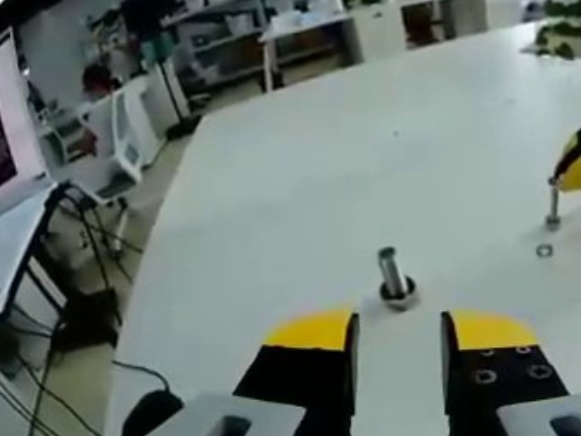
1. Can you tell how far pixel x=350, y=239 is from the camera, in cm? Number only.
45.6
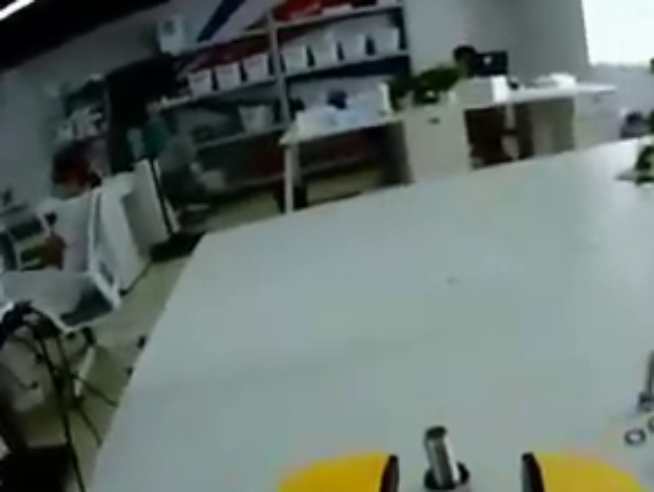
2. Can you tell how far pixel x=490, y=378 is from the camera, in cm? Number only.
44.8
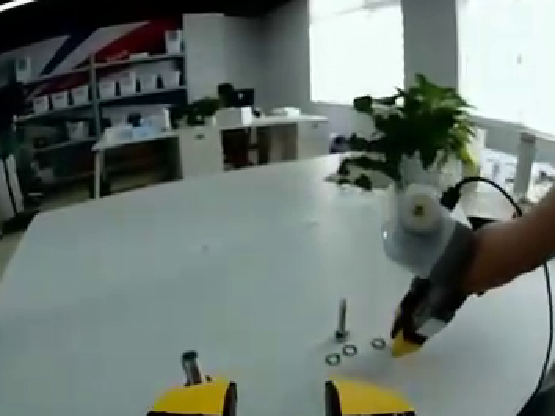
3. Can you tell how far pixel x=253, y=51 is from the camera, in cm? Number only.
555.8
